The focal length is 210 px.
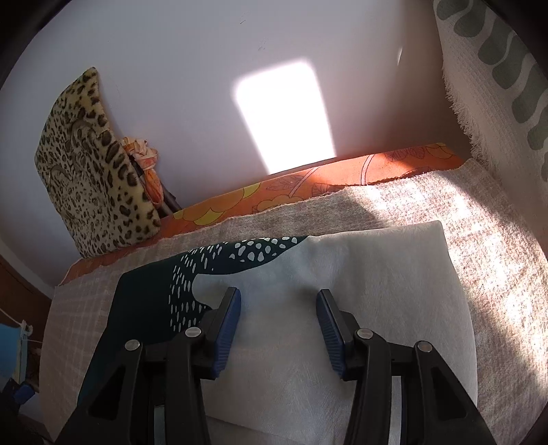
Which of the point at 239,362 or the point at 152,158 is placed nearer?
the point at 239,362

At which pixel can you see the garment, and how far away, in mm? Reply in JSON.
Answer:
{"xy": [360, 281], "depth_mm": 111}

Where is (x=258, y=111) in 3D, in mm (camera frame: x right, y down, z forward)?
(-28, -202, 292)

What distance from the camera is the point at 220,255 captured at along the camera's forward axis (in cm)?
13.9

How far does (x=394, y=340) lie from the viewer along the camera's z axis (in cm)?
8.6

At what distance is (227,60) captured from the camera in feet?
0.733

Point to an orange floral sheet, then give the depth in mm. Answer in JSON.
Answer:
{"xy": [308, 185], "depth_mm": 257}

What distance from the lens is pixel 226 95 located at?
0.268m

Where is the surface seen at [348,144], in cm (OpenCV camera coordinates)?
(12.8, -16.7, 33.4)

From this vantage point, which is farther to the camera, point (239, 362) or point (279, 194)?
point (279, 194)

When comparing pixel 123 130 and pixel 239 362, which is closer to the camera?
pixel 239 362

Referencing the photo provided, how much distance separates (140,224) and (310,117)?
326mm

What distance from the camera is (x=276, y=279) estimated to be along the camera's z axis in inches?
4.81

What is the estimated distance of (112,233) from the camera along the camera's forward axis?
315mm

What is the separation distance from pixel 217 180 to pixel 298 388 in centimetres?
38.2

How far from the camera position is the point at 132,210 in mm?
284

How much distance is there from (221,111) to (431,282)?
349 mm

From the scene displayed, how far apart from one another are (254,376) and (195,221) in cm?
24.5

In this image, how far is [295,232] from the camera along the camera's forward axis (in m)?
0.207
